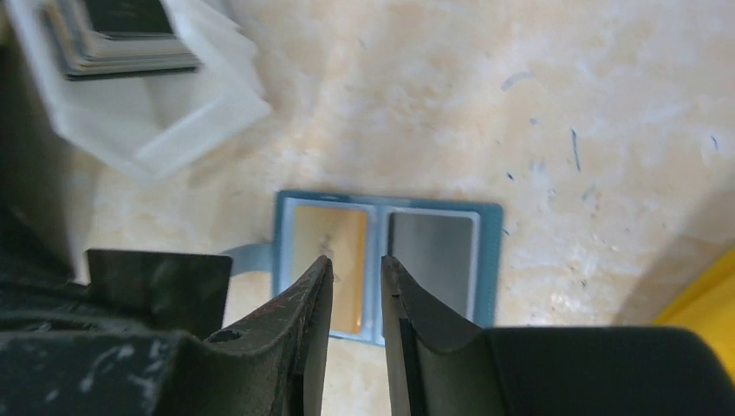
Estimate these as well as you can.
### Estimate how far from the lens pixel (509, 187) is. Give it in millimeters.
230 millimetres

### What distance separates pixel (301, 248) from the camera (millimeters)?
265 millimetres

### Does pixel (385, 142) appear deeper in the image than pixel (81, 257)?
nope

### Checking: how far is pixel (569, 35) from my camera right now (millimeters)?
215 millimetres

### Which of pixel (48, 309) and pixel (634, 269) is at the front, depth-wise?
pixel (48, 309)

